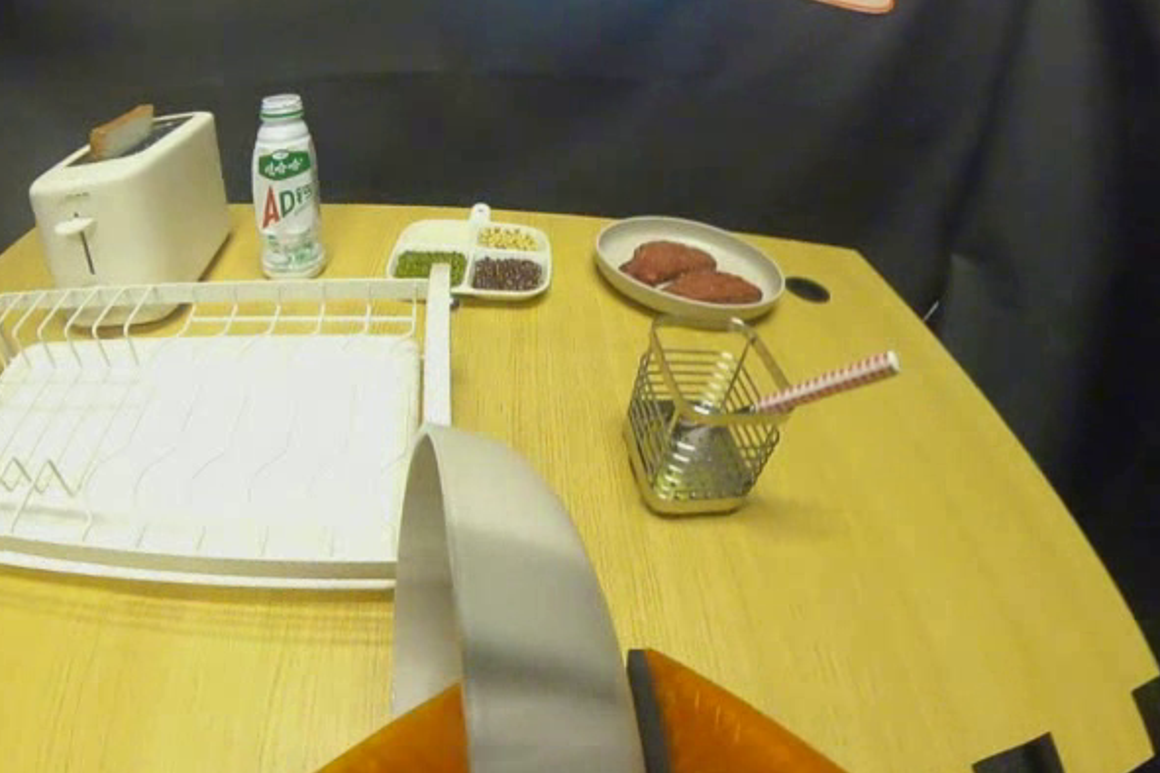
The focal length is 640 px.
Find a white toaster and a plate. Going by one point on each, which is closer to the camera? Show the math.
White toaster: pixel (128, 205), depth ≈ 36.6 cm
Plate: pixel (642, 230), depth ≈ 65.1 cm
Comparison: 36.6 < 65.1
Answer: white toaster
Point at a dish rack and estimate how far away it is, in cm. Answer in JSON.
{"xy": [128, 440], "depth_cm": 33.9}
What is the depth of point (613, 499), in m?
0.37
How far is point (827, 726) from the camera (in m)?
0.25
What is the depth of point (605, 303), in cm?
55.1
